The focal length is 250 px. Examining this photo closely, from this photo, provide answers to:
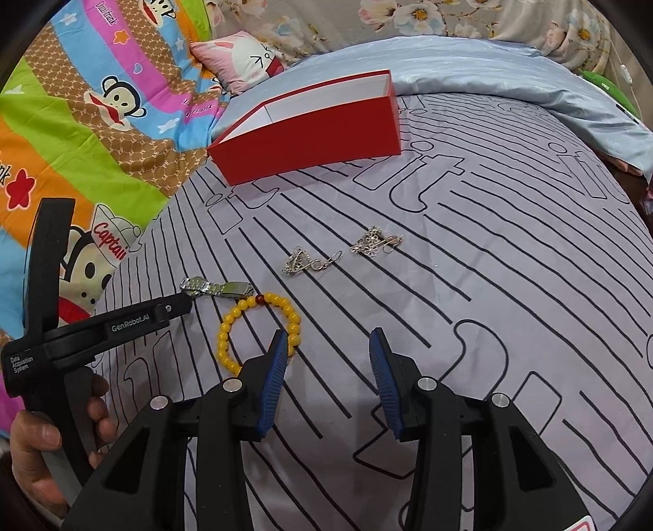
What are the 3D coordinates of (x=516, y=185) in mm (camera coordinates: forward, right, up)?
(163, 161, 77)

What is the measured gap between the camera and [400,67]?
1.332ft

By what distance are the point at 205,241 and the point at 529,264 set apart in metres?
0.294

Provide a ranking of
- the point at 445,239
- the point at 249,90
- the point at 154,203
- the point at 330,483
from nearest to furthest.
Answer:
1. the point at 330,483
2. the point at 445,239
3. the point at 154,203
4. the point at 249,90

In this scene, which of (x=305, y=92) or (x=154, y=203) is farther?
(x=154, y=203)

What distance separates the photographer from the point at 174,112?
1.634ft

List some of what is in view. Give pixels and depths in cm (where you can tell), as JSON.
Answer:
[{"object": "open red box", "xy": [309, 138], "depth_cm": 23.7}, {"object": "small pink pillow", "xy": [241, 61]}, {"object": "light blue pillow", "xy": [489, 69]}, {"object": "colourful cartoon-monkey blanket", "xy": [82, 122]}, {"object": "yellow bead bracelet", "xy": [261, 331]}]

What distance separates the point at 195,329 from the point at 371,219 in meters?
0.167

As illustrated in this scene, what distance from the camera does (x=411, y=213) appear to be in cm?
18.2

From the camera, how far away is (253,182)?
295 millimetres

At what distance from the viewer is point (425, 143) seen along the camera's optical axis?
0.234 metres

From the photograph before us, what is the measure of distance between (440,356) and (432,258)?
2.55 inches

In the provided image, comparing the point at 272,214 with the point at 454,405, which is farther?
the point at 272,214

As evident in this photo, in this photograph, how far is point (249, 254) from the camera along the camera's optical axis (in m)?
0.214

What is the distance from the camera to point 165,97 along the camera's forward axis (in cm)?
50.2

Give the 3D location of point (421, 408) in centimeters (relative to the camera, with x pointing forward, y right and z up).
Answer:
(6.8, 2.9, -4.2)

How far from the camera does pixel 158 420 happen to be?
2.14 inches

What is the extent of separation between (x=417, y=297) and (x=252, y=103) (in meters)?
0.631
